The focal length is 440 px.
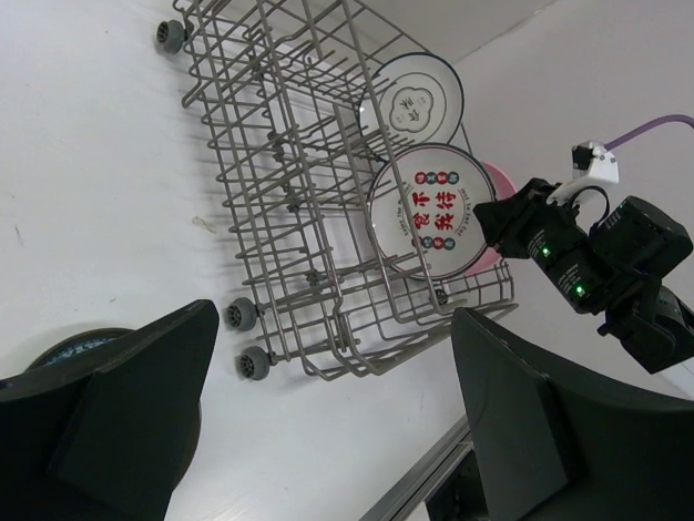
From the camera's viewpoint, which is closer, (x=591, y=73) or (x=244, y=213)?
(x=244, y=213)

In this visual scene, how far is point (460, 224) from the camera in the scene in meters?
0.626

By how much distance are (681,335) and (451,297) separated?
0.455m

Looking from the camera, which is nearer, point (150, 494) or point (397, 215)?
point (150, 494)

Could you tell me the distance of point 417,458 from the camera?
654 mm

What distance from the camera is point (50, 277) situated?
0.348m

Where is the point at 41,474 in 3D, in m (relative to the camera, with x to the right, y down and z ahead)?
(-0.048, 0.034, 0.067)

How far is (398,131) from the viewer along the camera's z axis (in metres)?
0.717

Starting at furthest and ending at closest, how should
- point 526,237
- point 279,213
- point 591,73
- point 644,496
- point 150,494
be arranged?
point 591,73
point 279,213
point 526,237
point 150,494
point 644,496

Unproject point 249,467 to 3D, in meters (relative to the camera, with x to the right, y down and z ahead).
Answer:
(-0.097, 0.208, 0.434)

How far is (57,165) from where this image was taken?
378mm

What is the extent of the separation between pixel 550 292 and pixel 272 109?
63.3 centimetres

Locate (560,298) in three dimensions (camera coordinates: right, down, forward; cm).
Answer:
(42.0, 7.5, 84.9)

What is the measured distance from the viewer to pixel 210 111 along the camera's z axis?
47.9cm

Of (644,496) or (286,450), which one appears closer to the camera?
(644,496)

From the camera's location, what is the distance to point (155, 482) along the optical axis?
0.347 ft

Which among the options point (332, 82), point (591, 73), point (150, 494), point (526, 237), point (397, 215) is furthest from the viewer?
point (591, 73)

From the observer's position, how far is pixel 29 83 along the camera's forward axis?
0.381 m

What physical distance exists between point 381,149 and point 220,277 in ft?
1.234

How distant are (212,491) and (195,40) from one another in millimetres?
494

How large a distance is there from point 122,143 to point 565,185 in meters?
0.466

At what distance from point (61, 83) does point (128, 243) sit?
0.160 m

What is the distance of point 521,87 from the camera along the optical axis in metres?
0.865
